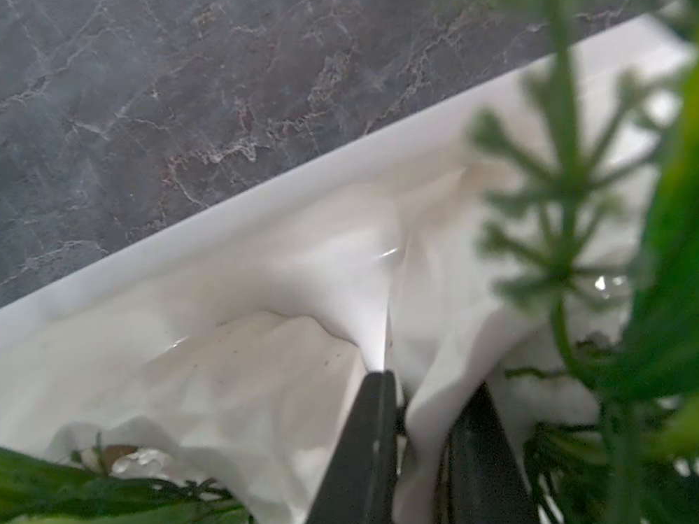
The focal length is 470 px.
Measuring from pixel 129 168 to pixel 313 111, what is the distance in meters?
0.077

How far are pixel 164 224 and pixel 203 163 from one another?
2.7 cm

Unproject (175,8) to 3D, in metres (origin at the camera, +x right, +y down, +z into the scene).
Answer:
(-0.068, -0.095, 0.200)

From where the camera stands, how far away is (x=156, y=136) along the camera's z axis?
0.652ft

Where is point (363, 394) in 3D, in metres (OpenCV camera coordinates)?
(0.003, 0.022, 0.083)

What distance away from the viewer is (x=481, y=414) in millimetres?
80

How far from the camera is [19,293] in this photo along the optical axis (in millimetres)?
209

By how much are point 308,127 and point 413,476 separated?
0.135 meters

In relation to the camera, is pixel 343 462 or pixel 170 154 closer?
pixel 343 462

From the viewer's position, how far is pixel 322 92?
18.3 cm

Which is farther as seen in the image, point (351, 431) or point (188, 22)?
point (188, 22)

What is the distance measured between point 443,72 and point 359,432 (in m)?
0.137

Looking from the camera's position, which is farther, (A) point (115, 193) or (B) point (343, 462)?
(A) point (115, 193)

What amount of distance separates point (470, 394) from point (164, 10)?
19.2 cm

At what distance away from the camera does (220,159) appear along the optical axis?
19.2 centimetres

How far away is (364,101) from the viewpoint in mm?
179

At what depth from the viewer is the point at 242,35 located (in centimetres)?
19.3

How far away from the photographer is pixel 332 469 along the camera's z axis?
0.232 feet

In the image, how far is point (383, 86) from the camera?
0.582 ft

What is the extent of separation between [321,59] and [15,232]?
140 mm

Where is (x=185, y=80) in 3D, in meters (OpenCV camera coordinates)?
(-0.063, -0.068, 0.197)
